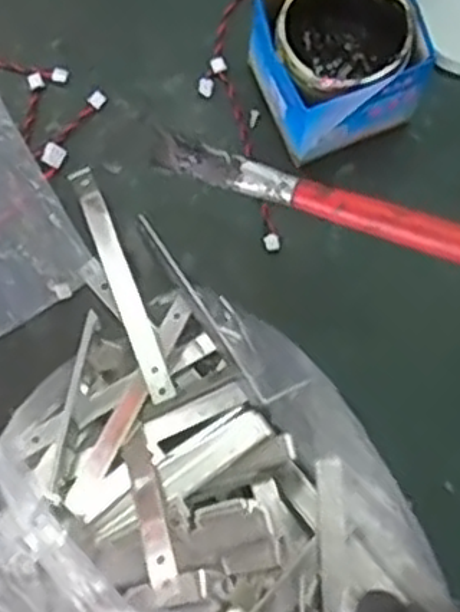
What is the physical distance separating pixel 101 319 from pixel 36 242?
0.231 feet

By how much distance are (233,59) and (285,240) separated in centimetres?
14.6

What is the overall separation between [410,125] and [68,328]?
28.2cm

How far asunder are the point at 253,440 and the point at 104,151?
0.236m

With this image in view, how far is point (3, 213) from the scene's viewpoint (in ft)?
2.006

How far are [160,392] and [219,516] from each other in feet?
0.273

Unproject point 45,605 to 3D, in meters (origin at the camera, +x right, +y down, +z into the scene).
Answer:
(-0.093, 0.152, 0.475)

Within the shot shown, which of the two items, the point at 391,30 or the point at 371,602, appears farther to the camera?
the point at 391,30

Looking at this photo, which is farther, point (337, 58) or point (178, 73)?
point (178, 73)

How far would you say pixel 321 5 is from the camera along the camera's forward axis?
0.581 m

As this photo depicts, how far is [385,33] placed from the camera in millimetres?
576

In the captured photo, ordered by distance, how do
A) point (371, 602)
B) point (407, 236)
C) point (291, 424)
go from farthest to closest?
1. point (291, 424)
2. point (371, 602)
3. point (407, 236)

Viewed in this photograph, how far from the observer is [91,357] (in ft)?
1.879

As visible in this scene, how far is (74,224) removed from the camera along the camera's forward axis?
607 millimetres

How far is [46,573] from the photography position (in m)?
0.484

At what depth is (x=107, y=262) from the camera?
0.601 m

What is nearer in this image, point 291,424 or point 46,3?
point 291,424

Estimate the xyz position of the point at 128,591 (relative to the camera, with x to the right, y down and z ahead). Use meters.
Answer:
(-0.056, 0.158, 0.516)

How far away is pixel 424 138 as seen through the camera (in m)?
0.628

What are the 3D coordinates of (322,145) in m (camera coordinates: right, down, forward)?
(0.062, -0.108, 0.585)

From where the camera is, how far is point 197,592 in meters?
0.498

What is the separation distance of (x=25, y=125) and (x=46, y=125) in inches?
0.61

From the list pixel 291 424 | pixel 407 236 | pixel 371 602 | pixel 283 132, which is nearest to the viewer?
pixel 407 236
